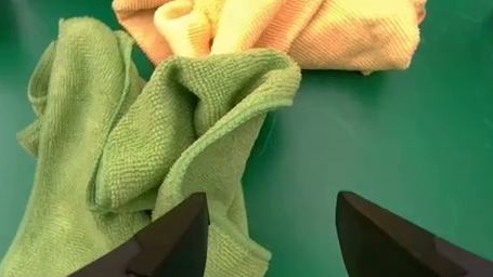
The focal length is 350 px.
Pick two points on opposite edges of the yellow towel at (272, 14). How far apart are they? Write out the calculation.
Actual size ≈ 20.7 cm
Edges: (116, 14), (424, 14)
Size in pixels = 424 - 116 = 308 px
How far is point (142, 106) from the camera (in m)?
0.167
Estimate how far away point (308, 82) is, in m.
0.243
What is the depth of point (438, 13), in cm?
25.2
